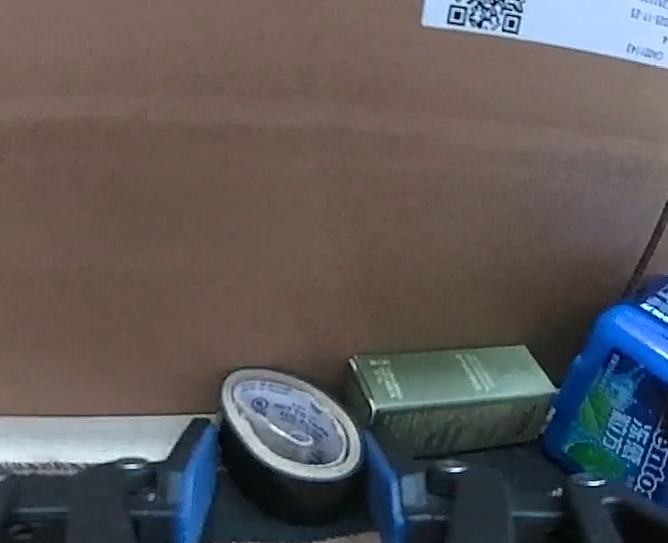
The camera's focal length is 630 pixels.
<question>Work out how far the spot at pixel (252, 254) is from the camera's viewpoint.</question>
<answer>Around 14.9 centimeters</answer>
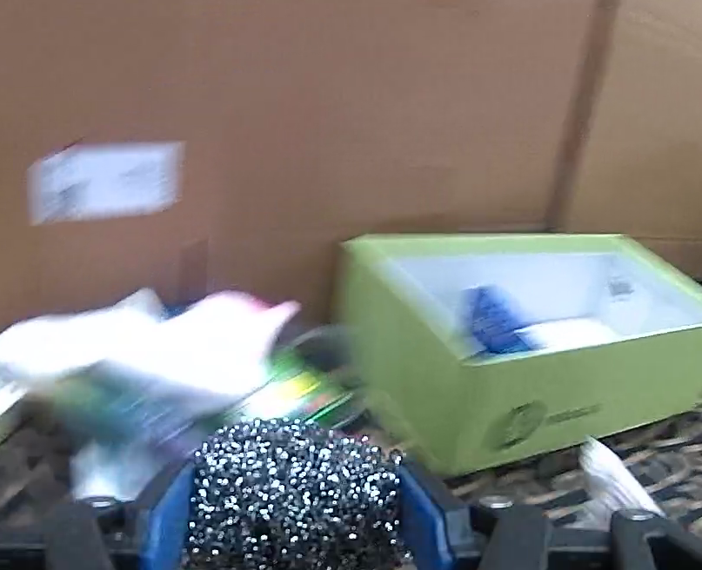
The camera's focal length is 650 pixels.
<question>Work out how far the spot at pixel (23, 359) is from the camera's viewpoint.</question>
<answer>Around 24.8 centimeters</answer>
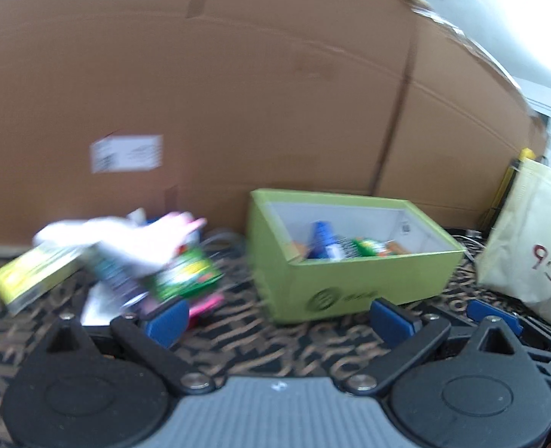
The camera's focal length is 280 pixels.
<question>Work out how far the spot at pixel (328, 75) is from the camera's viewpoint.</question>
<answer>Around 35.0 centimeters</answer>
